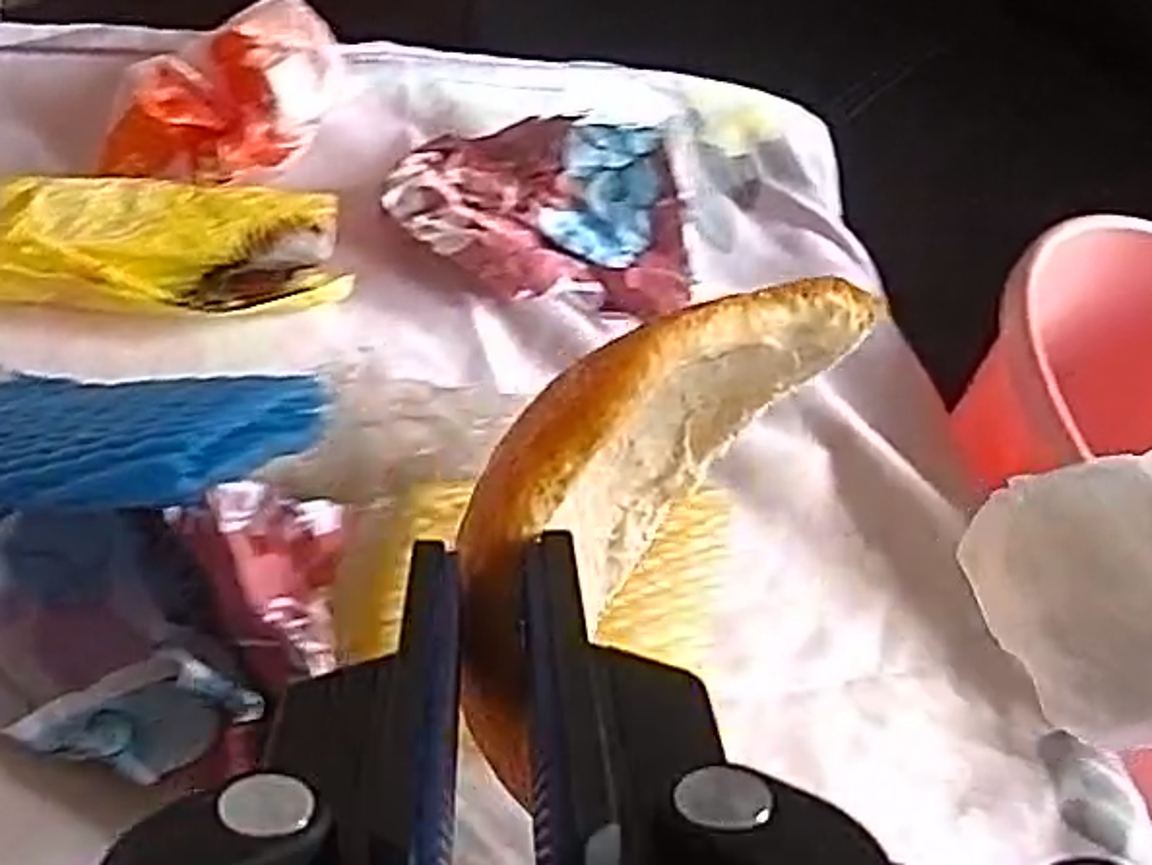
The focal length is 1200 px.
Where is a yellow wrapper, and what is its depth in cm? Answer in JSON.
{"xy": [68, 241], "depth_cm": 28.9}
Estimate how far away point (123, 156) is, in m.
0.33
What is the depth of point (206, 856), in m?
0.07
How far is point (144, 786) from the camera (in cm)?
21.5
